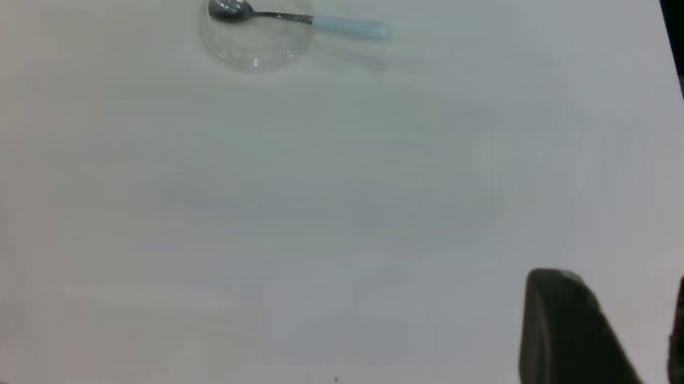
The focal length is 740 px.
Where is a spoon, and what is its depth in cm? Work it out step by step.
Location: (226, 7)
Opposite edges: (208, 4), (386, 37)
Size in pixels = sqrt((386 - 208)^2 + (37 - 4)^2) = 181 px
Actual size ≈ 13.7 cm
Depth = focal length * actual size / size in pixels = 740 * 13.7 / 181 = 56.0 cm
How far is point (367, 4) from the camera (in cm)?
57.8
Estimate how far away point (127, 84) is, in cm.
53.1
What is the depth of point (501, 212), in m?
0.495
